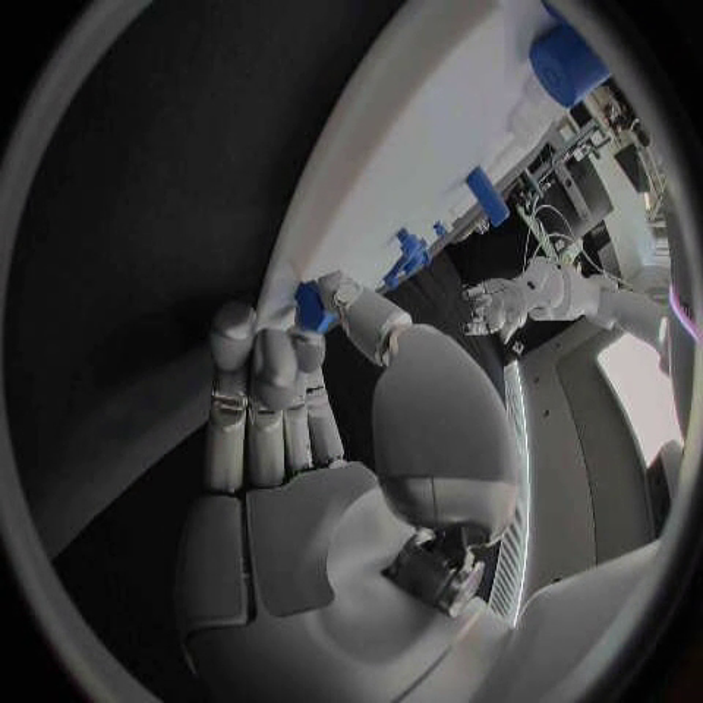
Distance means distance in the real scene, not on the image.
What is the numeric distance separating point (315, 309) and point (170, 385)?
10.5cm

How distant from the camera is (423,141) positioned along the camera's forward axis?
52 mm

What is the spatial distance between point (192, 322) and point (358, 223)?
87 mm

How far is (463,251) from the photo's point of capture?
2.380 meters

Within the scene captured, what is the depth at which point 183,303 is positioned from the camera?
0.067 metres

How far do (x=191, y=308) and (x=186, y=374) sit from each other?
2.21 inches

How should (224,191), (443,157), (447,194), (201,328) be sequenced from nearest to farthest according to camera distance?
(224,191)
(443,157)
(201,328)
(447,194)

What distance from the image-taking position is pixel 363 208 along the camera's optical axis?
7.0 cm

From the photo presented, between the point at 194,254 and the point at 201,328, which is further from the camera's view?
the point at 201,328

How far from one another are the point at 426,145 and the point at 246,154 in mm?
62

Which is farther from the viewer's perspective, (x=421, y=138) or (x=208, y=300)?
(x=208, y=300)

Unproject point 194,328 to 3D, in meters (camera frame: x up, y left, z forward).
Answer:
(0.009, 0.078, 0.084)

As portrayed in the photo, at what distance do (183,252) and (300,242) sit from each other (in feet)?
0.150

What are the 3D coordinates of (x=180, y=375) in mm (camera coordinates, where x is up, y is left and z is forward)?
(-13, 106, 101)

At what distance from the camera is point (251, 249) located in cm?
7.7

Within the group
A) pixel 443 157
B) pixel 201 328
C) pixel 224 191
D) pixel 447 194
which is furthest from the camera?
pixel 447 194

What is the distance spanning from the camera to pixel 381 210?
0.081m

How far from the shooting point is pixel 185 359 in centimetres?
9.4

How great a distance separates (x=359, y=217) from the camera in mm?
74

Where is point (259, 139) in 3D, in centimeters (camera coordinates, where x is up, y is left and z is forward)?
(4.9, 2.5, 4.1)

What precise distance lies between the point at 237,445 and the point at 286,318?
8.7 cm

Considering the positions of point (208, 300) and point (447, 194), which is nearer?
point (208, 300)

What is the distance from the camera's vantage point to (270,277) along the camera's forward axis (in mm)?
95
